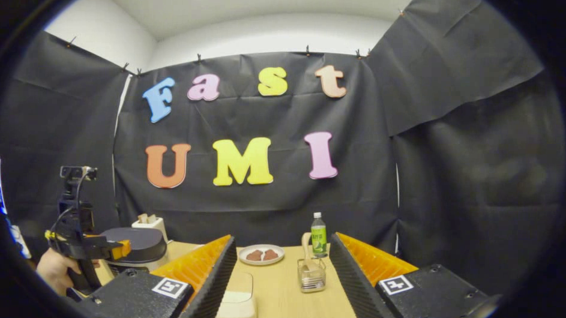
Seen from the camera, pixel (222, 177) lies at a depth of 109.5 centimetres.
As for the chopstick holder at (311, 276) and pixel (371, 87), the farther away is pixel (371, 87).
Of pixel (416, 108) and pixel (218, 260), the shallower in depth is pixel (218, 260).
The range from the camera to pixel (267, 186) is 110.2 centimetres.
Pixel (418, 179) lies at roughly 84.4 centimetres from the camera.
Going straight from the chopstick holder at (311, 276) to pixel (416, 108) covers 98.7 centimetres.
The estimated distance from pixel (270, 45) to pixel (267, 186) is 135.6 centimetres.
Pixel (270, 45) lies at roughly 142.3 centimetres from the camera.
